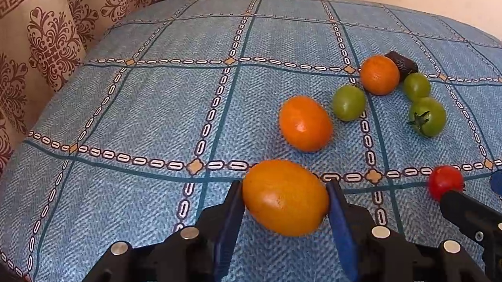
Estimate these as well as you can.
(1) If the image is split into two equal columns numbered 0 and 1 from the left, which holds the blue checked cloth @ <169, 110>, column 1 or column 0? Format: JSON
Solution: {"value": "column 0"}
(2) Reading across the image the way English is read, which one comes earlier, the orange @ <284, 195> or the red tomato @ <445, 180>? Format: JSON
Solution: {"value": "the orange"}
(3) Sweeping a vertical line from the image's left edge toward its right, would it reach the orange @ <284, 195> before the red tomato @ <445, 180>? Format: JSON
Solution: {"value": "yes"}
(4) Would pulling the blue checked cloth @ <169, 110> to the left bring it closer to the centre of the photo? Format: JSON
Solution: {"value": "no"}
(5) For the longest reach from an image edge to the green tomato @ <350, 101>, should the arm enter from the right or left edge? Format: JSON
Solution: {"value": "left"}
